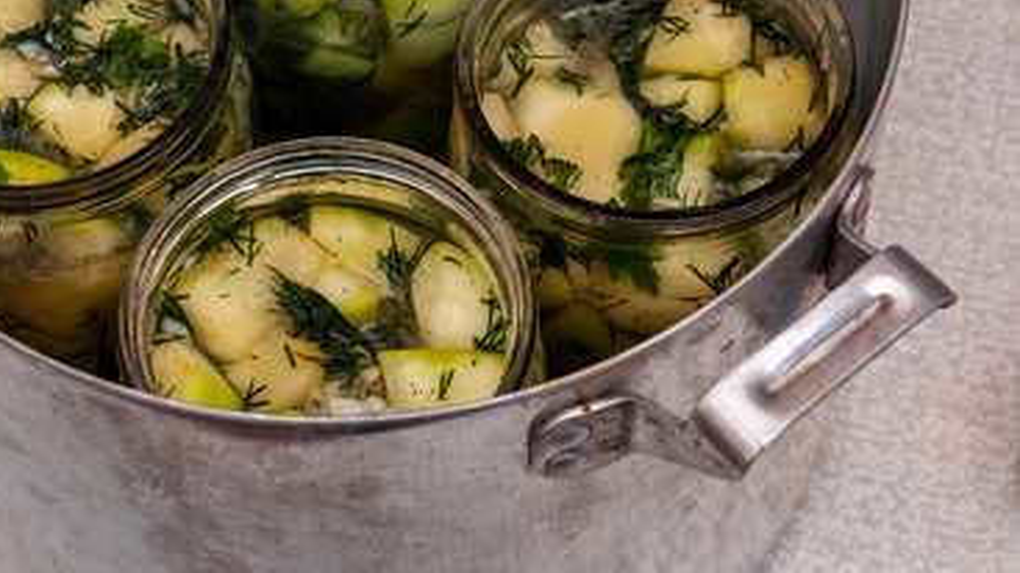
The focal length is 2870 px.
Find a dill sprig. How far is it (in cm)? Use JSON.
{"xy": [323, 329], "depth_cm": 65.1}
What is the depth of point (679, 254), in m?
0.65
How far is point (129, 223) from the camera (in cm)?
66.8
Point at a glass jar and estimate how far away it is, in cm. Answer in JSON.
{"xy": [76, 210], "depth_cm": 65.5}
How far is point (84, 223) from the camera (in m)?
0.66
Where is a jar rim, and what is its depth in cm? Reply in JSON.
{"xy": [621, 215], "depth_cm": 62.6}
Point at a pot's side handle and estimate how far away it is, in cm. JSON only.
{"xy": [757, 379], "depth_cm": 58.2}
